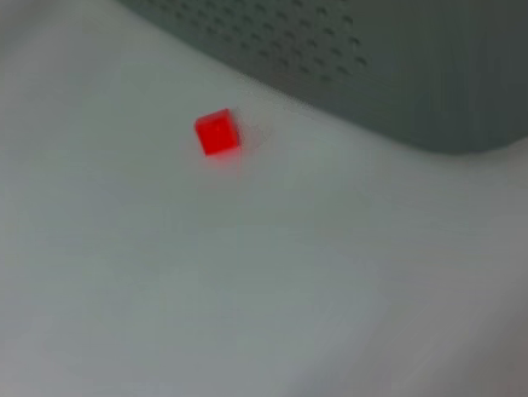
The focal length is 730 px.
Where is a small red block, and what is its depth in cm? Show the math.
Pixel: (216, 132)
Edge pixels: (200, 139), (236, 126)
Size in the image = √((236 − 200)² + (139 − 126)²) = 38 px
Physical size ≈ 1.7 cm
Depth = focal length × physical size / size in the image = 730 × 1.7 / 38 = 32.7 cm
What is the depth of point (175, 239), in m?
0.32
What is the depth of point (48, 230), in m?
0.35
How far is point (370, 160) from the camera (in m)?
0.29
